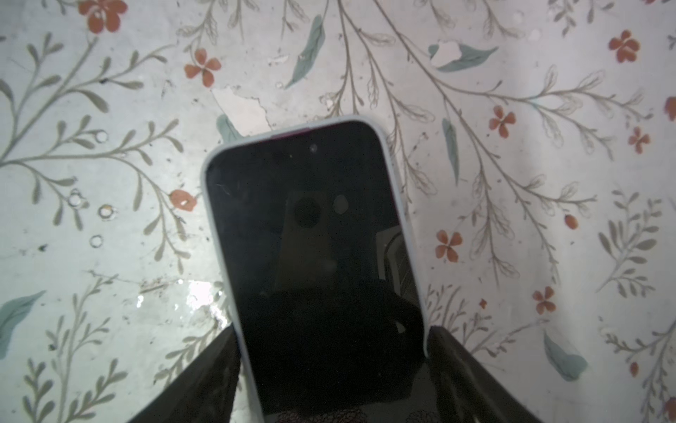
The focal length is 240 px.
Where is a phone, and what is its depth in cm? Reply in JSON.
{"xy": [313, 240], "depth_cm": 10.1}
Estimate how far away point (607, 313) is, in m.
0.117
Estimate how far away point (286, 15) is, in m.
0.108
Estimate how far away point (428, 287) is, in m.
0.109
